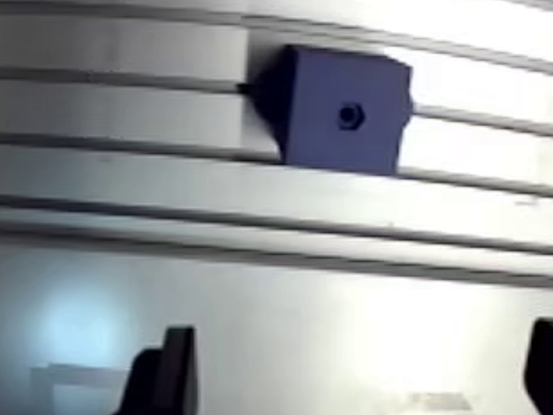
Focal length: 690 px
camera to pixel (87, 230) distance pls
51.9 centimetres, roughly.
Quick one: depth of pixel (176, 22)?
Roughly 47.6 centimetres from the viewpoint.
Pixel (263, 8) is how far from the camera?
Close to 47.8 centimetres.
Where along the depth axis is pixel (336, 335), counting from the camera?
That's 55.2 centimetres.
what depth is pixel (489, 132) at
Roughly 51.8 centimetres from the viewpoint.
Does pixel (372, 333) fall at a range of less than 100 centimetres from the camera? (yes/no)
Yes
